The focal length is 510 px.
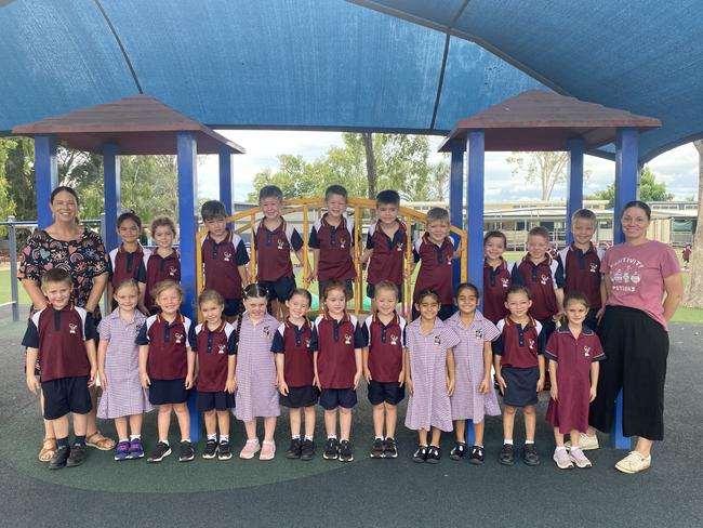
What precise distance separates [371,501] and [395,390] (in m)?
0.80

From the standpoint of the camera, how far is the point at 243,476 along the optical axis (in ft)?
10.8

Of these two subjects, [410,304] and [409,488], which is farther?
[410,304]

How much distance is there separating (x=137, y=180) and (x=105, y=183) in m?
23.7

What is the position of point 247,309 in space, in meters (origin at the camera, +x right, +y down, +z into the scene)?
(-0.75, 0.33, 3.63)

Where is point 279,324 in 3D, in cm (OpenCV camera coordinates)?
(-52, 43, 366)

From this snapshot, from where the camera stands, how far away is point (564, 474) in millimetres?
3293

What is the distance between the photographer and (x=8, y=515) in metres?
2.82

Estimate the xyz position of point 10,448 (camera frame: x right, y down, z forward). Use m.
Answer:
(-2.51, 1.36, 3.73)

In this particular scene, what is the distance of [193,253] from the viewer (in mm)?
3875

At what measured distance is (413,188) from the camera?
54.8ft

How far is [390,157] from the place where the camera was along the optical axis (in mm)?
15461

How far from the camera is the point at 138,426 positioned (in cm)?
361

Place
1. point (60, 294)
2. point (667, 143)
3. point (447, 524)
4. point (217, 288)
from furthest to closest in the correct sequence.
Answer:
point (667, 143) > point (217, 288) > point (60, 294) > point (447, 524)

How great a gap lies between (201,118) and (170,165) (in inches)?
1113

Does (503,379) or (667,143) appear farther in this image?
(667,143)

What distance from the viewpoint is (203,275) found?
4.08 metres

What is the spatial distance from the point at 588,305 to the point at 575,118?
1340 mm

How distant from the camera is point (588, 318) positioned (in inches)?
154

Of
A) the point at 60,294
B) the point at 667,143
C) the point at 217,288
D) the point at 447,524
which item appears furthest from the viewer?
the point at 667,143

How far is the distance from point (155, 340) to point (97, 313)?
63 cm

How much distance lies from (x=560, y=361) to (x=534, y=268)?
2.77 ft

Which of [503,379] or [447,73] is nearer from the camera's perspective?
[503,379]
